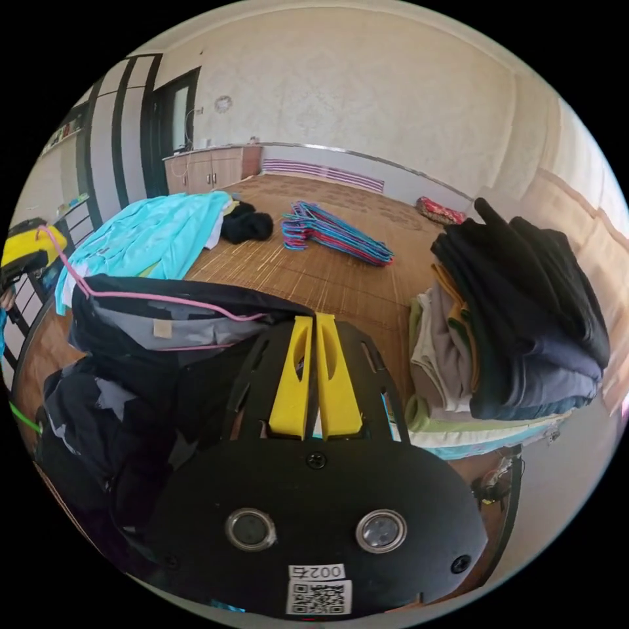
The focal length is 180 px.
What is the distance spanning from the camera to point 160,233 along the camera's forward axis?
43.6 cm

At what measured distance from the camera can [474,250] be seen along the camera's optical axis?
0.21 metres

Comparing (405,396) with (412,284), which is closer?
(405,396)

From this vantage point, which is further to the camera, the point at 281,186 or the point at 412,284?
the point at 281,186

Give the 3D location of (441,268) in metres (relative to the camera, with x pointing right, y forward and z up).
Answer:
(0.262, 0.324, 0.099)

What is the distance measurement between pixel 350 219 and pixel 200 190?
2.15 m

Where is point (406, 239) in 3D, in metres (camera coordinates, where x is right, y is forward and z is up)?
(0.509, 0.915, 0.434)

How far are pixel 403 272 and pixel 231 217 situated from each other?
0.70 m

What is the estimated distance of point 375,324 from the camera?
1.445ft

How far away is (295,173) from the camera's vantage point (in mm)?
1879

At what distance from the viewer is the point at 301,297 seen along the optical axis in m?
0.46

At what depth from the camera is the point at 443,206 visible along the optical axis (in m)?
1.65

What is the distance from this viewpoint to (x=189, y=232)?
456 mm

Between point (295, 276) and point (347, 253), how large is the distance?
0.847ft

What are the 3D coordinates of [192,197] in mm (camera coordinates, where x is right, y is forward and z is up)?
(-551, 601, 526)

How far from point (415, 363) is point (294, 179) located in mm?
2237

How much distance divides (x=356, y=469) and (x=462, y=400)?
27.8 centimetres

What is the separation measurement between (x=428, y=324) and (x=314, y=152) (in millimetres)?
2376

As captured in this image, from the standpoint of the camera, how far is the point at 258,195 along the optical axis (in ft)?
3.67

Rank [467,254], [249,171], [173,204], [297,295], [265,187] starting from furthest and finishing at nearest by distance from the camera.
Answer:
[249,171], [265,187], [173,204], [297,295], [467,254]

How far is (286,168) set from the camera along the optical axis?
1847 millimetres

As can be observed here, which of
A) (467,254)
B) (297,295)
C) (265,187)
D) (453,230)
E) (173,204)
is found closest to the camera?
(467,254)

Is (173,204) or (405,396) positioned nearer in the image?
(405,396)
